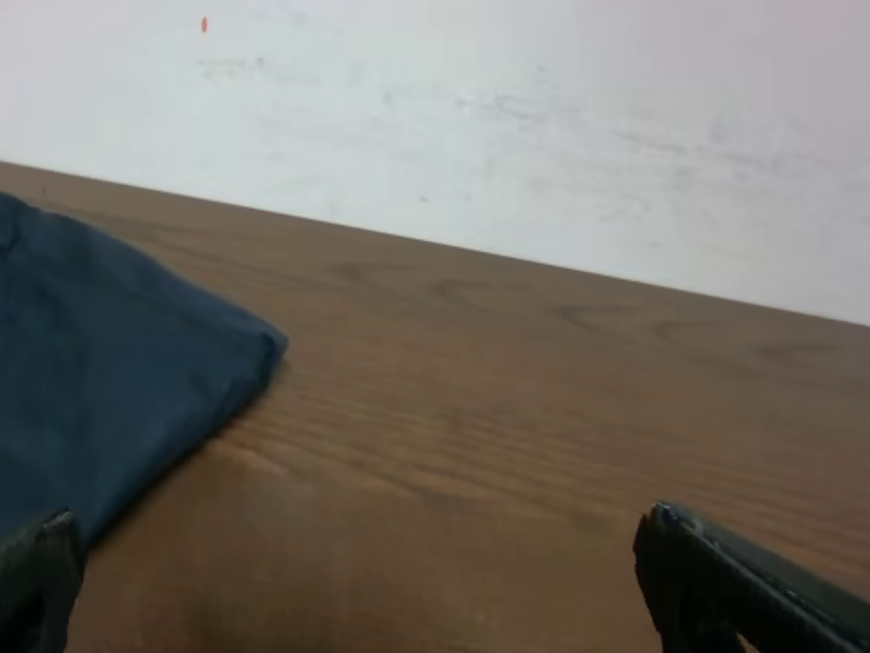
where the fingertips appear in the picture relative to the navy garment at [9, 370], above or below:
below
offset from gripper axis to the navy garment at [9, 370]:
left 7.4in, down 3.4in
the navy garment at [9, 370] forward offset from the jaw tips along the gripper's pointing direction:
7.9in
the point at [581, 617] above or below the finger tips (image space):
below
